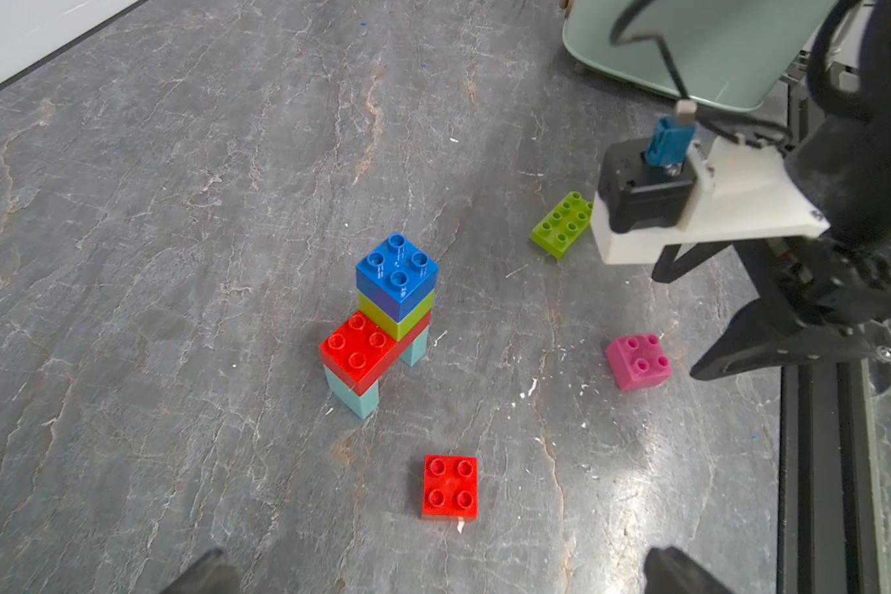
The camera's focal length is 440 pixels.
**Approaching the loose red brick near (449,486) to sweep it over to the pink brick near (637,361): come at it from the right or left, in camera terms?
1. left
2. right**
1. left

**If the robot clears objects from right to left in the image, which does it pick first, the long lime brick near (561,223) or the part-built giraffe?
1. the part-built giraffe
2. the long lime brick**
2. the long lime brick

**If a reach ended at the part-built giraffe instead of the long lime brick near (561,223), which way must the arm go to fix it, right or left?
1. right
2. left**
1. right

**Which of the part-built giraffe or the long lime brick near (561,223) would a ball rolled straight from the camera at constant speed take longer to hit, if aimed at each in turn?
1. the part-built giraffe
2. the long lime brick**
2. the long lime brick

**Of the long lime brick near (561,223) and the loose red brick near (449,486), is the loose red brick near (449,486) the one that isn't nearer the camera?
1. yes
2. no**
2. no

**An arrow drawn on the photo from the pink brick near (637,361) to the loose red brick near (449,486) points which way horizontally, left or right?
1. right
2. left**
2. left

